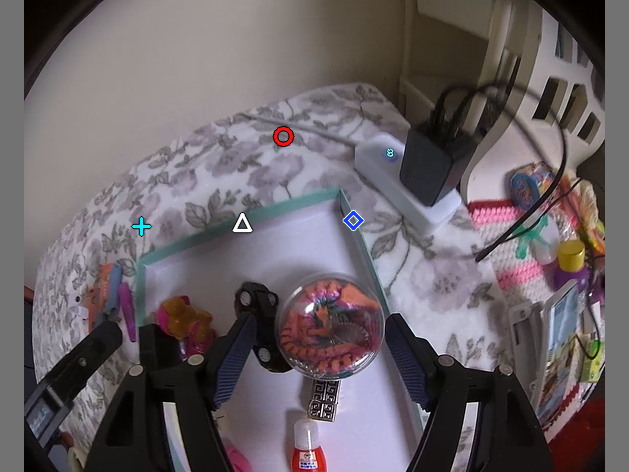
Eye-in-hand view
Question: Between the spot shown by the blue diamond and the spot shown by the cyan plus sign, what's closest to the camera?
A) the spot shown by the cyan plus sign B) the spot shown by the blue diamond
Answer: B

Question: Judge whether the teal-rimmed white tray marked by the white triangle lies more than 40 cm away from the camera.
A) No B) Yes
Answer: A

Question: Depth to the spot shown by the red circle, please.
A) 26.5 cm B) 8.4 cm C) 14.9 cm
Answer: A

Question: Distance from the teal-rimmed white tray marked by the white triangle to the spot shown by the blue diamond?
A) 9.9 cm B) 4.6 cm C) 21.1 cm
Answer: A

